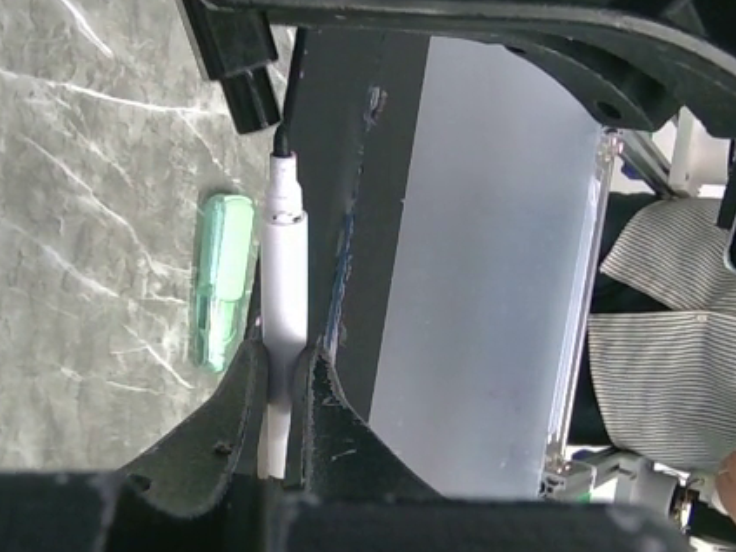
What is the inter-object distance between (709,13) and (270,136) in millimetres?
244

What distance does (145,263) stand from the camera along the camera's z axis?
29.1cm

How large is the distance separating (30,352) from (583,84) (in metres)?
0.214

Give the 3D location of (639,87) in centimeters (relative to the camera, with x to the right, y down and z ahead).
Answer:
(6.2, -4.3, 16.1)

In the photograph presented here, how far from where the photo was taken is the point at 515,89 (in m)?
0.575

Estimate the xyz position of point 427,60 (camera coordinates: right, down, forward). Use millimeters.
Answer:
(38, -142, 452)

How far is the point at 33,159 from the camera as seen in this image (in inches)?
9.56

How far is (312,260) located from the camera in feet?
1.246

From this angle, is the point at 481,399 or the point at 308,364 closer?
the point at 308,364

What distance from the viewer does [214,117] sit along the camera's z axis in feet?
1.028

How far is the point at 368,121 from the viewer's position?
404 mm

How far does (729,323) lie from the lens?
90.5 centimetres

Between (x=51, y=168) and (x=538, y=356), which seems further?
(x=538, y=356)

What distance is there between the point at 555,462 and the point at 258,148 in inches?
23.92

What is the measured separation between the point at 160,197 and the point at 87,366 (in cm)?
7.9

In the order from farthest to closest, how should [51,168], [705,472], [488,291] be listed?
[705,472], [488,291], [51,168]

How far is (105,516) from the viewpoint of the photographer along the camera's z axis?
0.116 feet

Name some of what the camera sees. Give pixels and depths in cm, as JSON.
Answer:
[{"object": "white pen", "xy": [284, 248], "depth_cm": 12.8}]
